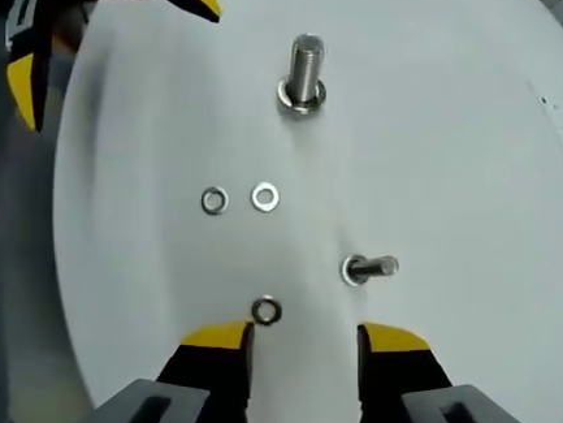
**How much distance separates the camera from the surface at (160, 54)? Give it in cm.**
21.6 centimetres.

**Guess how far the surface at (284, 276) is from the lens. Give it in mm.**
171 millimetres.

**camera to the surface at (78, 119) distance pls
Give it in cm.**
19.9 centimetres.

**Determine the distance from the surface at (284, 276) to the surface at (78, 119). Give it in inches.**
9.2 inches.

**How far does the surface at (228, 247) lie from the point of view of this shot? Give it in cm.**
17.5 centimetres.

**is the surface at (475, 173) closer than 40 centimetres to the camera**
Yep.

